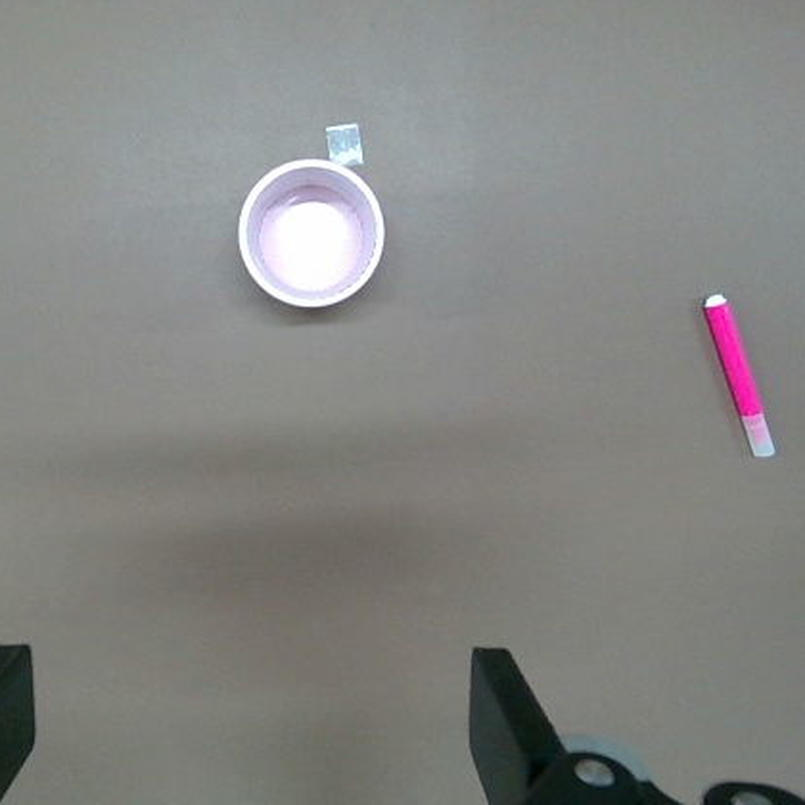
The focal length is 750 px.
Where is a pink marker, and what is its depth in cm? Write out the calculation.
Position in the image: (723, 326)
Edges: (713, 295), (767, 457)
Size in pixels = √((767 − 713)² + (457 − 295)²) = 171 px
Real size ≈ 13.6 cm
Distance from the camera = focal length × real size / size in pixels = 750 × 13.6 / 171 = 59.6 cm
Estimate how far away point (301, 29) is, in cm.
53.2
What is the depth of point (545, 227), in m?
0.55
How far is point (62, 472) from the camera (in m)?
0.58
